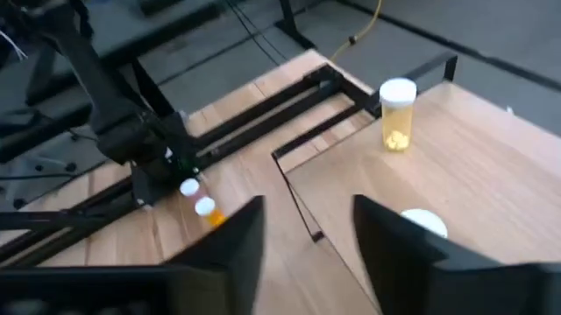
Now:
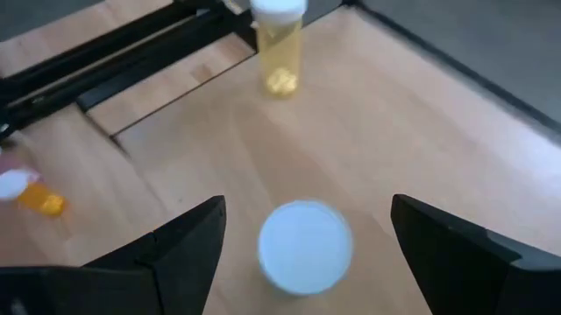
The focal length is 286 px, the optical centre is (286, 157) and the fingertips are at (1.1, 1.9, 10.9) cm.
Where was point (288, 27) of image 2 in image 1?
[404, 107]
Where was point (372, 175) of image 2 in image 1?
[469, 207]
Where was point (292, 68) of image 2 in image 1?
[405, 132]
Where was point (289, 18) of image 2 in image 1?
[405, 103]
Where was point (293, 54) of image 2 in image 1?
[406, 123]
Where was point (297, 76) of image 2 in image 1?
[408, 137]
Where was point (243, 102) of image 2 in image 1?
[368, 155]
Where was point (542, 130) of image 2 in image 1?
out of view
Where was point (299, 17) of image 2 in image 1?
[412, 101]
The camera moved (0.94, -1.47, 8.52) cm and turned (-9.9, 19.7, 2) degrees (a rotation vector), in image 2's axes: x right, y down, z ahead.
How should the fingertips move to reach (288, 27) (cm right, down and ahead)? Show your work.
Match in image 1: (404, 107)
Lens distortion: small
Corrected for the turn = (404, 107) rotated by (9.9, -19.7, -2) degrees = (300, 57)
Disparity in y = 57 − 27 = 30 px
Pixels from centre = 57 − 157 = -100 px
Depth = (focal length × move down − pixels from centre × move ahead) / disparity = (286 × (-1.47) − (-100) × 8.52) / 30 = (-420.42 − (-852)) / 30 = 431.58 / 30 = 14.4 cm
Right of the camera = (x − centre x) × depth / focal length = (288 − 286) × 14.4 / 286 = 0.1 cm
Down from the camera = (y − centre y) × depth / focal length = (27 − 157) × 14.4 / 286 = -6.5 cm
From the fingertips = (right, down, depth) − fingertips = (0.1, -6.5, 14.4) − (1.1, 1.9, 10.9) = (-1.0, -8.4, 3.5) cm
Between the fingers? no
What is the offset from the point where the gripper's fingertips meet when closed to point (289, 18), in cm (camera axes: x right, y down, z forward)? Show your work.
Match in image 1: (405, 103)
Lens distortion: small
Corrected for the turn = (405, 103) rotated by (9.9, -19.7, -2) degrees = (301, 53)
Disparity in y = 53 − 18 = 35 px
Pixels from centre = 53 − 157 = -104 px
Depth = (focal length × move down − pixels from centre × move ahead) / disparity = (286 × (-1.47) − (-104) × 8.52) / 35 = (-420.42 − (-886.08)) / 35 = 465.66 / 35 = 13.3 cm
Right of the camera = (x − centre x) × depth / focal length = (289 − 286) × 13.3 / 286 = 0.1 cm
Down from the camera = (y − centre y) × depth / focal length = (18 − 157) × 13.3 / 286 = -6.5 cm
From the fingertips = (right, down, depth) − fingertips = (0.1, -6.5, 13.3) − (1.1, 1.9, 10.9) = (-1.0, -8.4, 2.4) cm
Between the fingers? no
